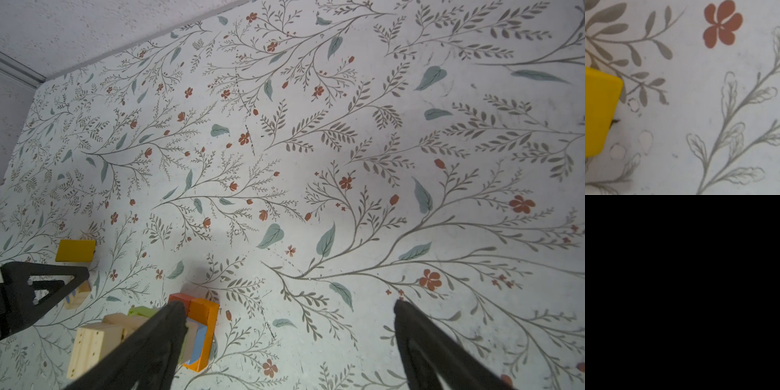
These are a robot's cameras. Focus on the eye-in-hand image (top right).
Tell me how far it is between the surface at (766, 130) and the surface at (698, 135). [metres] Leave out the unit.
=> 0.029
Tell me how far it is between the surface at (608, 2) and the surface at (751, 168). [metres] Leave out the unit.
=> 0.088
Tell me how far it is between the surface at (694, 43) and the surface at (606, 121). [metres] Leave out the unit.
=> 0.044
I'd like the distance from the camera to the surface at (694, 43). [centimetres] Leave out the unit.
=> 11.2
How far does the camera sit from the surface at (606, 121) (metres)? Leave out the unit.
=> 0.097
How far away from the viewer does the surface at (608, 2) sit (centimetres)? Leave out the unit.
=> 9.4
